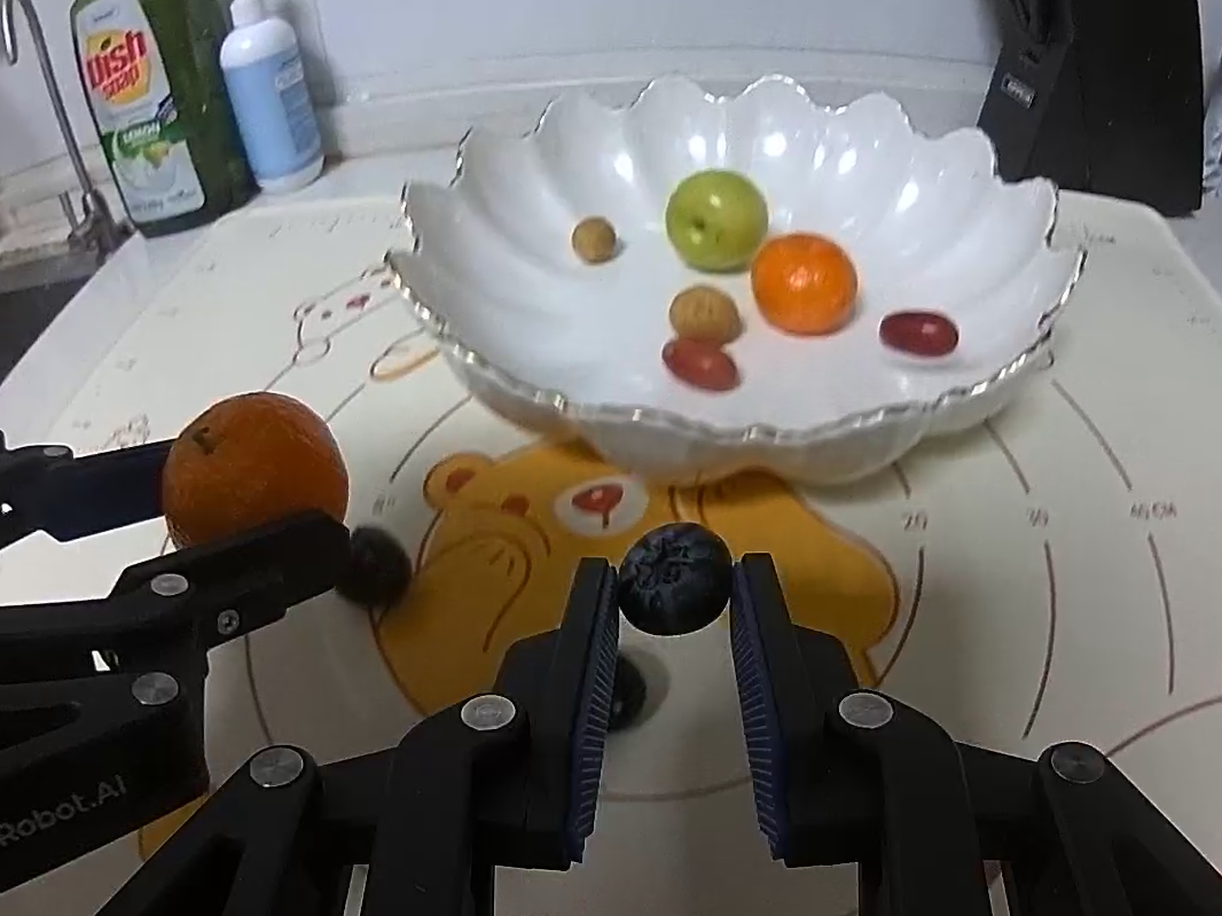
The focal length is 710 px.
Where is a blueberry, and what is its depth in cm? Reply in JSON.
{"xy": [676, 572], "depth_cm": 11.8}
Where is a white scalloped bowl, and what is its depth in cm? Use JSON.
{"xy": [556, 339], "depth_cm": 30.4}
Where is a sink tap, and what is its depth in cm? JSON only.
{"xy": [91, 231], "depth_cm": 43.2}
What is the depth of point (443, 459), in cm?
26.5
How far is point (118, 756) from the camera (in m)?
0.059
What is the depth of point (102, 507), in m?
0.125
